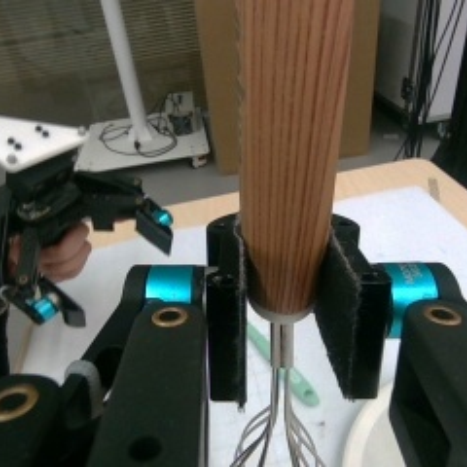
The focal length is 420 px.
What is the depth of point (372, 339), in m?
0.078
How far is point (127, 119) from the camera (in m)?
2.489
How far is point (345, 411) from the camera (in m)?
0.335
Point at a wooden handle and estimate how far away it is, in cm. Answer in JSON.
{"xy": [294, 41], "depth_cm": 6.8}
